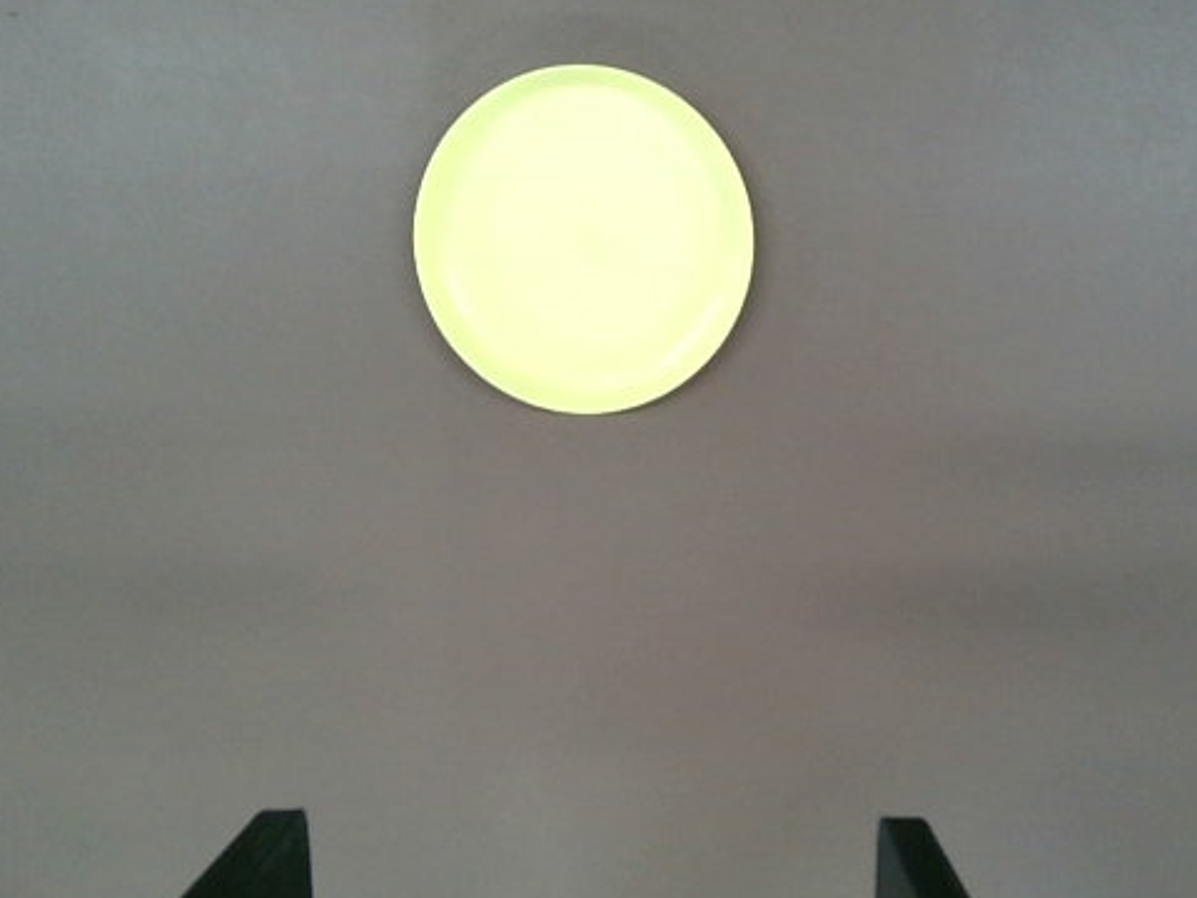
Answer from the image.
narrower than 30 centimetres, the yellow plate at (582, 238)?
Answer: Yes
